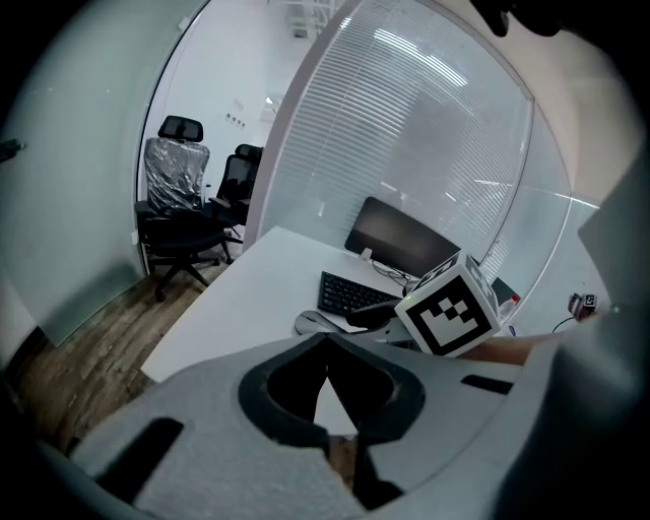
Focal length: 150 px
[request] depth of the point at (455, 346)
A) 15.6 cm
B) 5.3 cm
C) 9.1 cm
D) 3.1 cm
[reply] C) 9.1 cm
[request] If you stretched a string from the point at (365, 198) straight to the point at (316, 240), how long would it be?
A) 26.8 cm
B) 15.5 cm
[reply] A) 26.8 cm
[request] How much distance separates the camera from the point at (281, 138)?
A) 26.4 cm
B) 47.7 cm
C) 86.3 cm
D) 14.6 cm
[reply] B) 47.7 cm
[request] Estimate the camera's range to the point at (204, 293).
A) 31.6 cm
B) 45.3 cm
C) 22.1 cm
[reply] C) 22.1 cm
